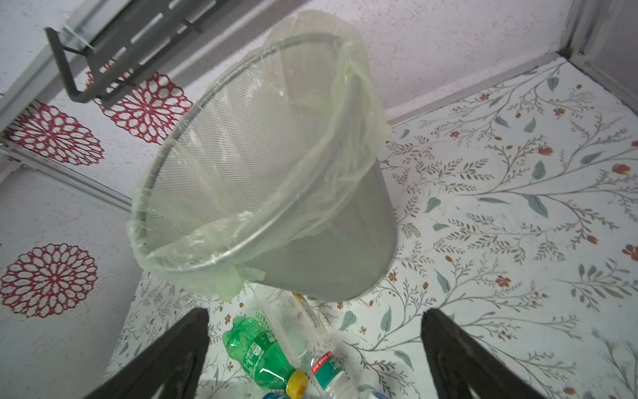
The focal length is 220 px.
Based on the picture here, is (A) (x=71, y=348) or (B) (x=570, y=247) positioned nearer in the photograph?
(B) (x=570, y=247)

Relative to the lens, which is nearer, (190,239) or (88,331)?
(190,239)

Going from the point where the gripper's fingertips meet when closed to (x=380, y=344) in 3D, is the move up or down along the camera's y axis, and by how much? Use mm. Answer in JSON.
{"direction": "down", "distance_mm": 151}

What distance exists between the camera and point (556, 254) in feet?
0.910

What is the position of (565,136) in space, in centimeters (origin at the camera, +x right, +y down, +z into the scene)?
(37.4, -8.1, 33.4)

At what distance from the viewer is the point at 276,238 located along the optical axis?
5.74 inches

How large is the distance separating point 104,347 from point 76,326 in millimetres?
92

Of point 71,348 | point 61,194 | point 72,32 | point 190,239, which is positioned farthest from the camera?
point 61,194

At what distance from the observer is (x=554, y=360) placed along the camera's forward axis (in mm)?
239

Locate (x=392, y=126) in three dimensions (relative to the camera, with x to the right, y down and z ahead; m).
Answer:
(0.171, -0.144, 0.503)

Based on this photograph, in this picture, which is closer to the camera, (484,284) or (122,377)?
(122,377)

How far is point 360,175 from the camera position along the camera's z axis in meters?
0.166

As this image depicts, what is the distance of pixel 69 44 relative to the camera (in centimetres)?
36.1

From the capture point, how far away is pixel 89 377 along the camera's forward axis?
23.02 inches

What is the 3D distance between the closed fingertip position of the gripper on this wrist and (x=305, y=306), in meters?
0.279

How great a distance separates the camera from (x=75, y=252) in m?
0.626

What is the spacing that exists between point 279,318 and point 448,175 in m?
0.359

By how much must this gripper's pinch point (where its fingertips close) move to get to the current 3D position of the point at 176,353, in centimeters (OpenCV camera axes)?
(-4.6, -0.1, -2.1)

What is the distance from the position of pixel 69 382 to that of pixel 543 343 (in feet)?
3.163

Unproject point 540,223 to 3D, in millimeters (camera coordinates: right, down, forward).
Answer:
(301, 37, 299)

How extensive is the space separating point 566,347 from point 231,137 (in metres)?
0.467

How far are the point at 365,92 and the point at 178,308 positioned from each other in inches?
24.98

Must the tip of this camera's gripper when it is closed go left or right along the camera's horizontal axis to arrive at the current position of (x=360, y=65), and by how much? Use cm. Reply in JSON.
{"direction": "right", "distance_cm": 3.2}

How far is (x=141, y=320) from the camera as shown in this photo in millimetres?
589

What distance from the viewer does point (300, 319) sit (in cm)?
33.1

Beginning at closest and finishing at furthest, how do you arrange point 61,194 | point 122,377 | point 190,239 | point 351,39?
point 122,377 < point 190,239 < point 351,39 < point 61,194

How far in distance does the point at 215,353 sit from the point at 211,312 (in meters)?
0.082
